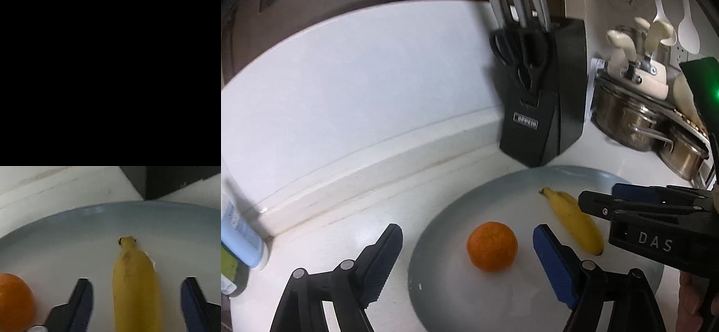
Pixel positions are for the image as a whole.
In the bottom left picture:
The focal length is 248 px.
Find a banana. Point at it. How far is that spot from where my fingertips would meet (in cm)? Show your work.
Where the fingertips would meet: at (137, 288), depth ≈ 12.9 cm
Banana: at (137, 316), depth ≈ 14.2 cm
Forward = object depth − fingertip depth = 14.2 − 12.9 = 1.3 cm
Right of the fingertips ≈ 0.0 cm
Down from the fingertips ≈ 2.2 cm
Straight-line distance = √(forward² + right² + down²) = √(1.3² + 0.0² + 2.2²) = 2.6 cm
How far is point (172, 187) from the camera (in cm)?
23.2
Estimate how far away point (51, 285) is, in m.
0.190
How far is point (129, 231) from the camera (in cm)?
20.2
